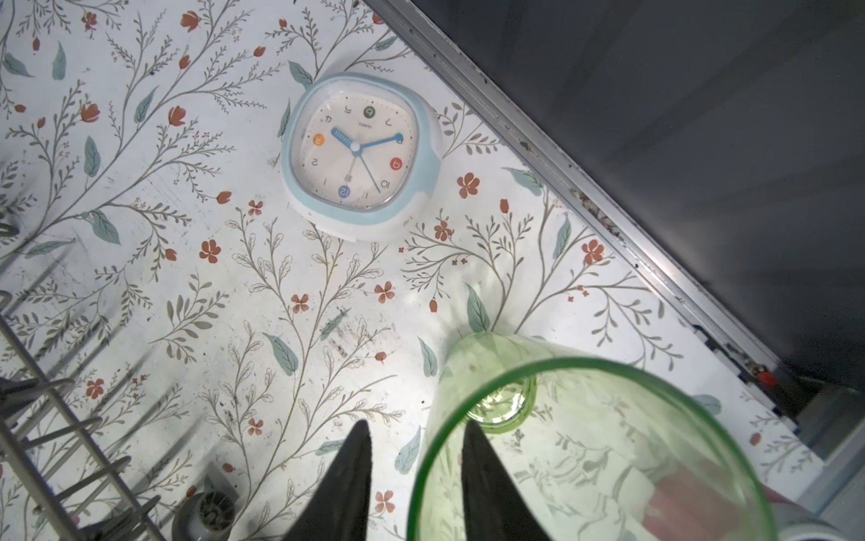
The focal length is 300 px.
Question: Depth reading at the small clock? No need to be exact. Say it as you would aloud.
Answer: Nineteen centimetres.

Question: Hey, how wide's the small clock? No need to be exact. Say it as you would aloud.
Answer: Ten centimetres.

